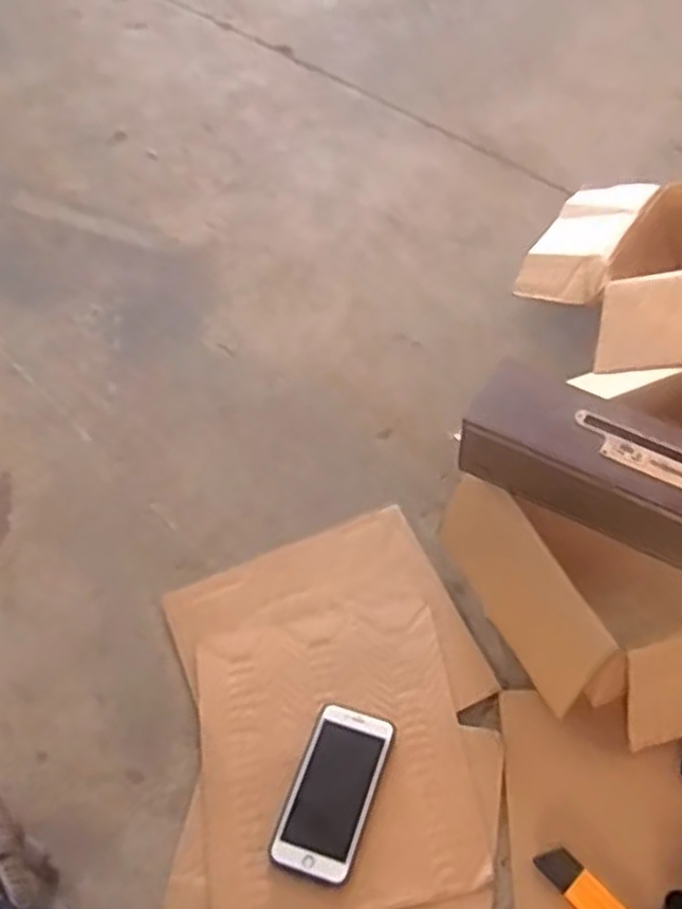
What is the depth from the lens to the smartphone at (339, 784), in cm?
79.1
